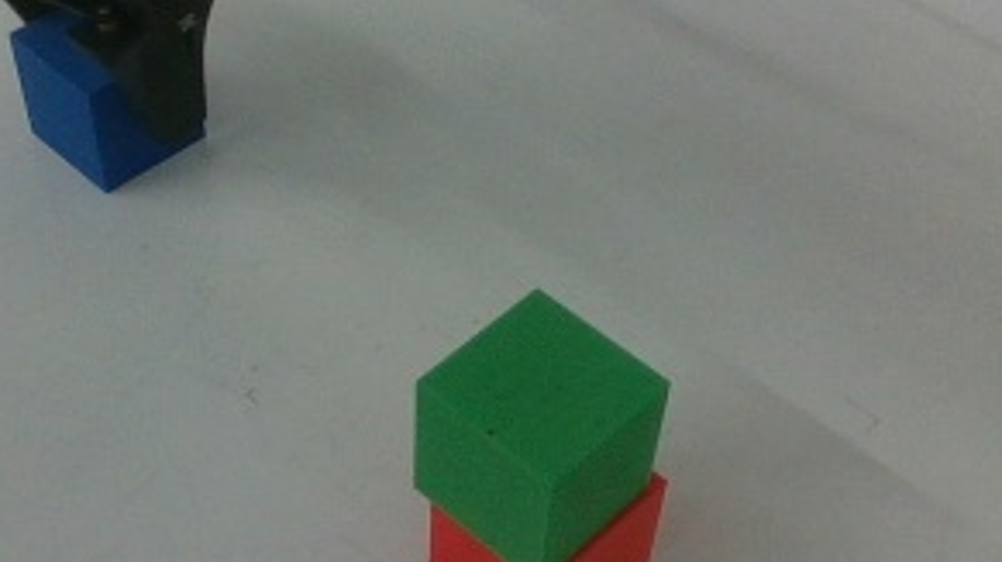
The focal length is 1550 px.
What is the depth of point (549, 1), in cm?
70.1
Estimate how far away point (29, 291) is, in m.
0.57
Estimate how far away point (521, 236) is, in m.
0.60
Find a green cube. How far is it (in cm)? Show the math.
Location: (545, 401)
Edge pixels: (459, 523), (609, 343)
Size in the image = sqrt((609 - 459)^2 + (523 - 343)^2) = 234 px
Real size: about 6.9 cm
Distance from the camera = focal length * real size / size in the image = 1550 * 6.9 / 234 = 45.7 cm
